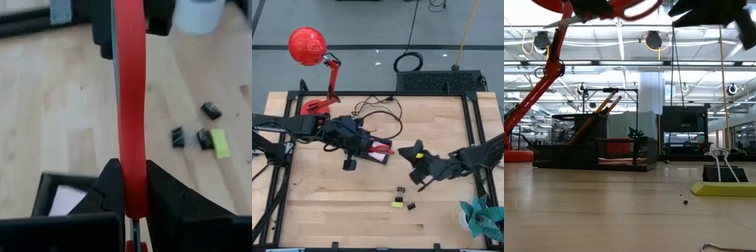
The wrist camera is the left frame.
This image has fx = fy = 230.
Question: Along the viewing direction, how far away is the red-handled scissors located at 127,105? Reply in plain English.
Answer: Estimated at 7.9 centimeters.

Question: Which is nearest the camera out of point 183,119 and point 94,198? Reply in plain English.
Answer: Point 94,198, I think.

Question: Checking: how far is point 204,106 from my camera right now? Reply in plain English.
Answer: About 39.5 centimeters from the camera.

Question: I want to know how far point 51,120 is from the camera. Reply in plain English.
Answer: Approximately 40.1 centimeters.

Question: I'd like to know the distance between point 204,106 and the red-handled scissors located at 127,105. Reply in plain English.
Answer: About 34.3 centimeters apart.

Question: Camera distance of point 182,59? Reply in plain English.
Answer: Depth: 46.0 centimeters.

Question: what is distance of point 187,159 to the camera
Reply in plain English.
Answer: Roughly 36.0 centimeters.

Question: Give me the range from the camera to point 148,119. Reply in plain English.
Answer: Roughly 39.6 centimeters.

